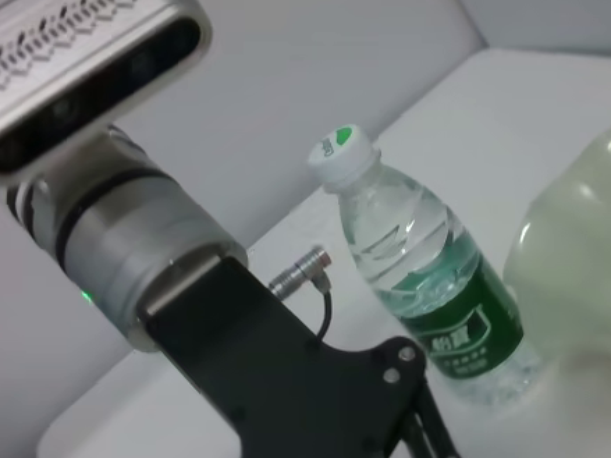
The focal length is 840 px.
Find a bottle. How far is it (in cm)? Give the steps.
Pixel: (421, 279)
Edge pixels: (327, 134), (520, 395)
Span in pixels = √((520 - 327)² + (395 - 134)²) = 325 px
Physical span ≈ 18.1 cm
Depth = focal length · physical span / span in pixels = 840 · 18.1 / 325 = 46.8 cm
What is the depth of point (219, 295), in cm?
30.8
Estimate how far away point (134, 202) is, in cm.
31.6
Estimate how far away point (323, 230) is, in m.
0.777
